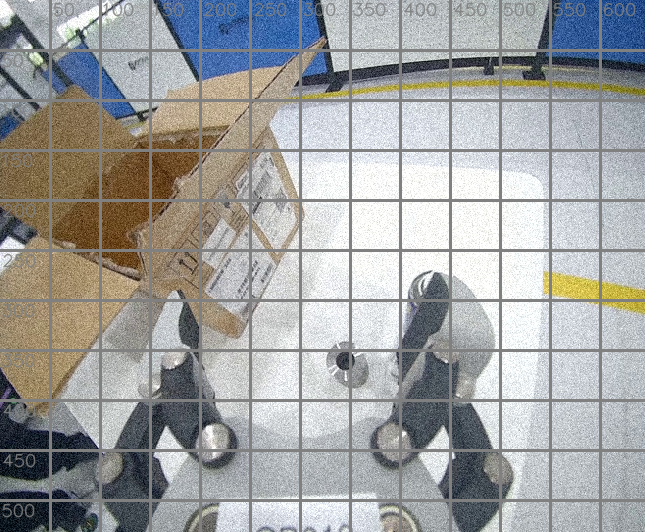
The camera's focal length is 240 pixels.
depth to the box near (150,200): 18 inches
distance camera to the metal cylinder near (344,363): 9 inches
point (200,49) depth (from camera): 85 inches
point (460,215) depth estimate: 13 inches
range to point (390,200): 15 inches
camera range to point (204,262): 10 inches
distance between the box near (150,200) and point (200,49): 108 inches
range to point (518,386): 9 inches
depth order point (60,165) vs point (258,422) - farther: point (60,165)
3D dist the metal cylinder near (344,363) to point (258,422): 5 inches
